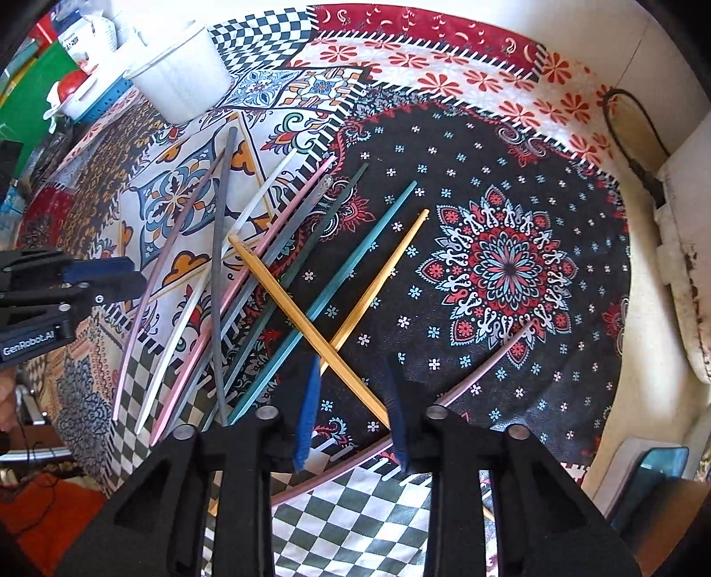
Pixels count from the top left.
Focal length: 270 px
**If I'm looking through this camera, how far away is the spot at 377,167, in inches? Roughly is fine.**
Around 6 in.

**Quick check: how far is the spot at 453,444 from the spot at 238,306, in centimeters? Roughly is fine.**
Around 13 cm.

